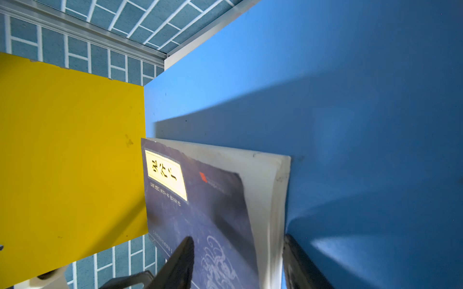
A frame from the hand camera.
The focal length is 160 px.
- horizontal and vertical end effector correction for the blue board at <328, 82>: Right by 0.046 m, then up by 0.080 m
- axial distance tip to the thin navy book: 0.036 m
- the thin navy book left/right of gripper: Left
- TCP to the blue board at <328, 82> along tool axis: 0.022 m
- in-hand camera vertical offset from the tool axis to the thin navy book: Up by 0.005 m
